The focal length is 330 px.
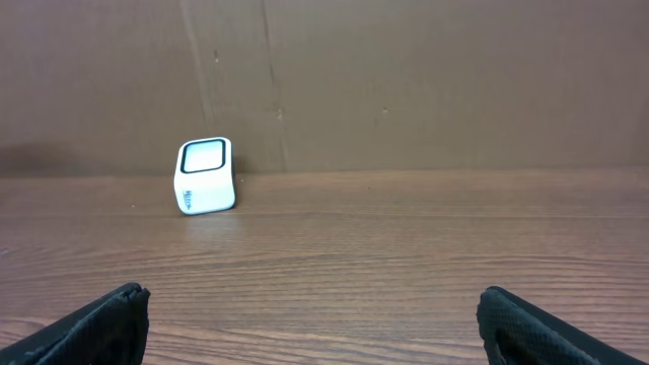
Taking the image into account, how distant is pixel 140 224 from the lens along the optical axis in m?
0.52

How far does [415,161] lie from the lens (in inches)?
24.13

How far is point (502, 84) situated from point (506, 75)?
0.01m

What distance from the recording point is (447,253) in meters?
0.39

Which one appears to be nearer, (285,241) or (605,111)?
(285,241)

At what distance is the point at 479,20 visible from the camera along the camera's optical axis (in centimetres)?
50.1

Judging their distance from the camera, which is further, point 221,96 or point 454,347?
point 221,96

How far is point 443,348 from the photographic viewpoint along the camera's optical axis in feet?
0.93

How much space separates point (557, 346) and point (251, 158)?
2.075 feet

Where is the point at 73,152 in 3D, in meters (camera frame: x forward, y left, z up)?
(0.728, 0.554, 0.063)

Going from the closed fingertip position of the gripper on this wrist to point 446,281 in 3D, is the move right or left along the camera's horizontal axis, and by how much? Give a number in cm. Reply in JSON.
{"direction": "right", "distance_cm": 13.5}

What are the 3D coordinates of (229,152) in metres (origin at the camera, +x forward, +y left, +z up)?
(0.559, 0.156, 0.048)

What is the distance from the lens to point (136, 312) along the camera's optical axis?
89 millimetres

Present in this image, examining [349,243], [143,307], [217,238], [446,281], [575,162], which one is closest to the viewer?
[143,307]

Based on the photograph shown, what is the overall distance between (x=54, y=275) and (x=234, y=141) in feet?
1.16

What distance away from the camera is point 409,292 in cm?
34.3

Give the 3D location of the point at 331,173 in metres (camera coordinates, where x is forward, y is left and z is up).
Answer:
(0.631, -0.018, 0.013)

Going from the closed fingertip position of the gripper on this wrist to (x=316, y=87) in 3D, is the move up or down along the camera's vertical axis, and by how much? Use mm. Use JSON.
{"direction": "up", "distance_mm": 200}

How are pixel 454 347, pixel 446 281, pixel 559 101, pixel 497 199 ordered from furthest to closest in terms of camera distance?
pixel 559 101 > pixel 497 199 > pixel 446 281 > pixel 454 347

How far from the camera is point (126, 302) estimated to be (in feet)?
0.28

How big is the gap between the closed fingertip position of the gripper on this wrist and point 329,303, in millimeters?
261

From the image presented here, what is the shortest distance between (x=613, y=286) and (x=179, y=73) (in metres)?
0.69

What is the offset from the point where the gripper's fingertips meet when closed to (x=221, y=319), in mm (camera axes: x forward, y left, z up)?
(236, 101, -105)

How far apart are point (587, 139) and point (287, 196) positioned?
518 mm

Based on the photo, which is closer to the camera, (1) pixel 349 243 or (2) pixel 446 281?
(2) pixel 446 281

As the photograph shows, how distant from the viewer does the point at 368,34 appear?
533mm

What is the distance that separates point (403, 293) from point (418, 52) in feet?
1.26
